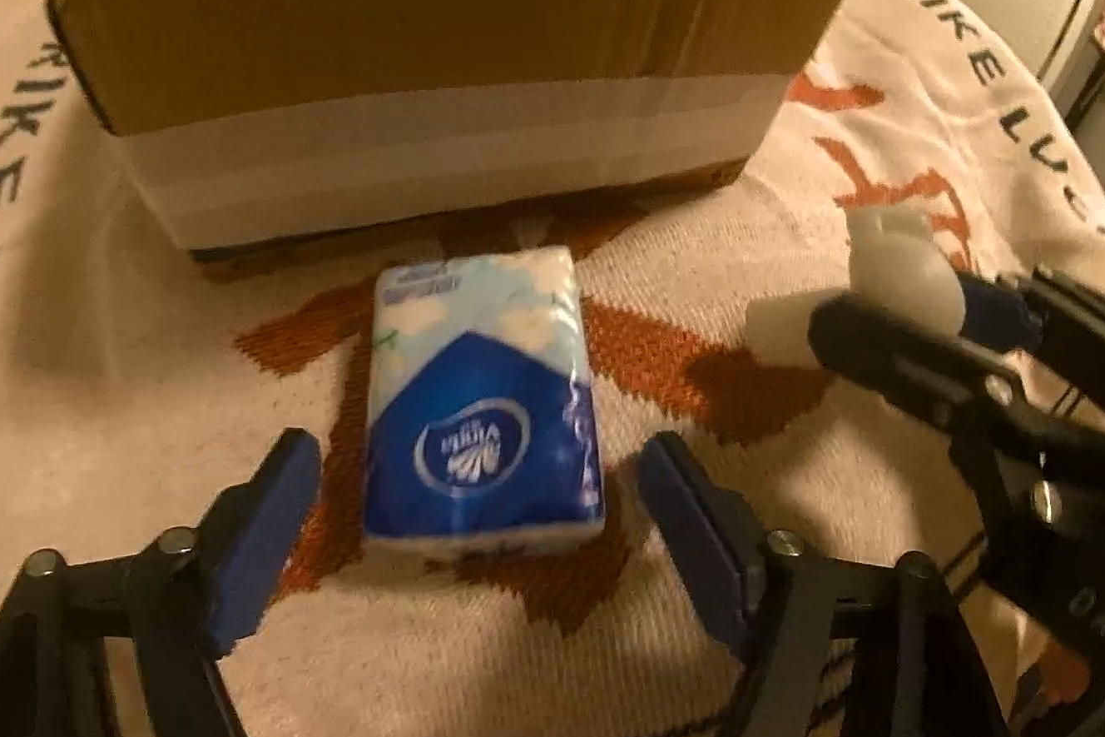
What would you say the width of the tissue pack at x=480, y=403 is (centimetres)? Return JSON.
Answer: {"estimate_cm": 5.0}
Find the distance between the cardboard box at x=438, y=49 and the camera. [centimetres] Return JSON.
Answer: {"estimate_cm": 9.9}
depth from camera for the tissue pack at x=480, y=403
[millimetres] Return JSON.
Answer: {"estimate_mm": 107}
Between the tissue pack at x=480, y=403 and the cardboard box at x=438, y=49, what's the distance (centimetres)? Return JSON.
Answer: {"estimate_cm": 7.5}
